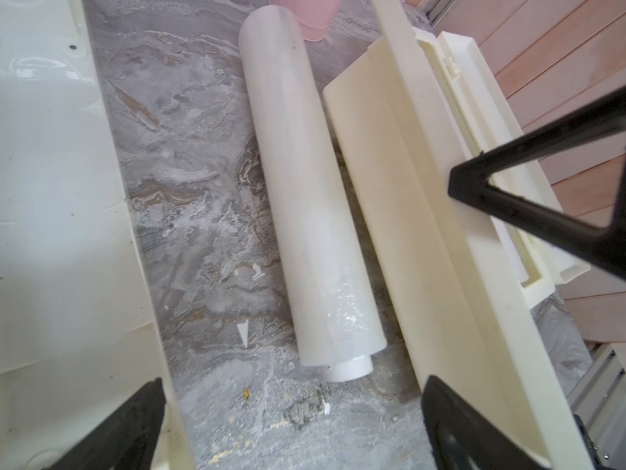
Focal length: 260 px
**From this vantage point, how far off is point (x=399, y=428)? In centimetres, please. Use a full sentence.**
The picture puts point (x=399, y=428) at a depth of 24.6 cm.

**Please report the distance between the lens and point (x=106, y=240). In centimetres, please. Use a full sentence.**
From the viewpoint of this photo, point (x=106, y=240) is 17.8 cm away.

**what depth is point (x=130, y=177) at
In centimetres, please. Use a full sentence.**
Along the camera's viewing axis, point (x=130, y=177) is 19.9 cm out.

**how far away is point (x=166, y=237) from the camera in this shot
In centimetres, please. Use a full sentence.**
Measured from the camera, point (x=166, y=237) is 19.9 cm away.

